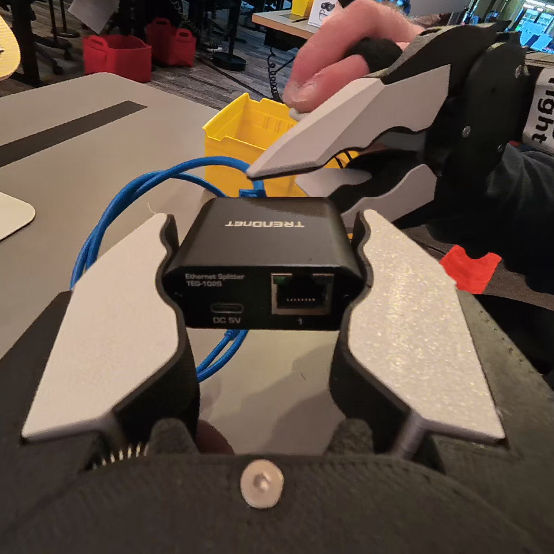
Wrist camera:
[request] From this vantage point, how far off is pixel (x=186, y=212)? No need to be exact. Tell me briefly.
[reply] Looking through the camera, pixel (x=186, y=212) is about 20 in away.
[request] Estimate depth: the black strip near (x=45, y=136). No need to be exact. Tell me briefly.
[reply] The black strip near (x=45, y=136) sits 21 in from the camera.
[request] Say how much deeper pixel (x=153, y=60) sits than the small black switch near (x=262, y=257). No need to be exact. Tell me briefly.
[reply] With the small black switch near (x=262, y=257) set to zero depth, pixel (x=153, y=60) sits at 119 in.
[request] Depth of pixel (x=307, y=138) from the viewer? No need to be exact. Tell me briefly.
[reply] Relative to the camera, pixel (x=307, y=138) sits at a depth of 5 in.
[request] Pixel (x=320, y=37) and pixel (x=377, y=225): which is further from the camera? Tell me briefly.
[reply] Of the pair pixel (x=320, y=37) and pixel (x=377, y=225), the one farther out is pixel (x=320, y=37).
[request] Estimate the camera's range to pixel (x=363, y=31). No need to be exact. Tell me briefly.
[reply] From the lens, pixel (x=363, y=31) is about 7 in away.
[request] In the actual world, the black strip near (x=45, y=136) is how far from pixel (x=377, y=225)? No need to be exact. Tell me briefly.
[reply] Measured in 3D, the distance from the black strip near (x=45, y=136) to pixel (x=377, y=225) is 25 in.
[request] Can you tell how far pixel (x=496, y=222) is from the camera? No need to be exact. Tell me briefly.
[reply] Looking through the camera, pixel (x=496, y=222) is about 13 in away.
